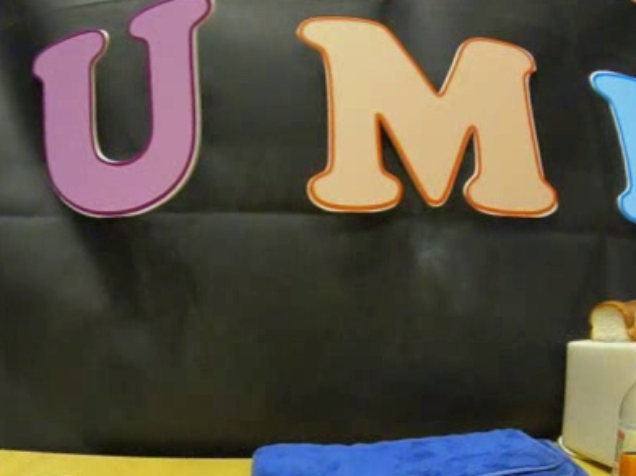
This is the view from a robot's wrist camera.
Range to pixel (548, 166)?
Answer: approximately 68.3 centimetres
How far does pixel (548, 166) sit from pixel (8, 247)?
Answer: approximately 73.5 centimetres
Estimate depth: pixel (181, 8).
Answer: approximately 56.9 centimetres
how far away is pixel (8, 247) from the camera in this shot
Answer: approximately 58.8 centimetres
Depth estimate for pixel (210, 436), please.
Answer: approximately 58.5 centimetres
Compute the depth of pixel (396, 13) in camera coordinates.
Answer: approximately 71.5 centimetres
